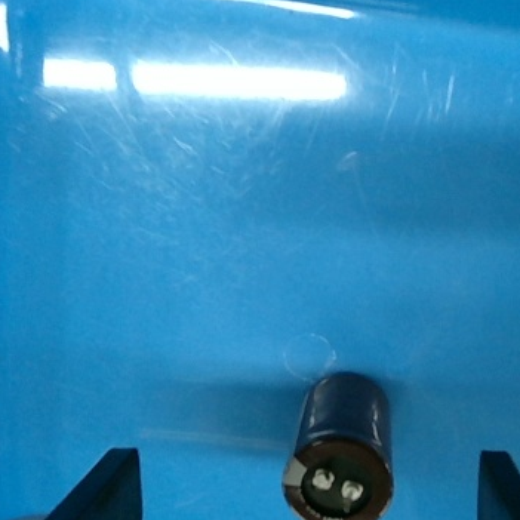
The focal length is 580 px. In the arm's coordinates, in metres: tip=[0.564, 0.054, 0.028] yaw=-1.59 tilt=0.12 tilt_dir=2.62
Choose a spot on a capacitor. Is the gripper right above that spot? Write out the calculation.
Capacitor: at (344, 440)
Spot straight below the gripper: (309, 484)
Gap right in the image ≈ 0.011 m
Gap up in the image ≈ 0.017 m
Image right, in the arm's axes = (cos(yaw), sin(yaw)) = (cos(-1.59), sin(-1.59)) = (-0.019, -1.000)
Image up, in the arm's axes = (-sin(yaw), cos(yaw)) = (1.000, -0.019)
Move = gap right × image right + gap up × image up = 0.011 × (-0.019, -1.000) + 0.017 × (1.000, -0.019) = (0.017, -0.011) m
New position = tip + move = (0.564, 0.054) + (0.017, -0.011) = (0.581, 0.043) m
Distance to move = √(0.017² + (-0.011)²) = 0.02025 m
Lined up (within 0.02 m)? 0.02025 ≥ 0.02, so no
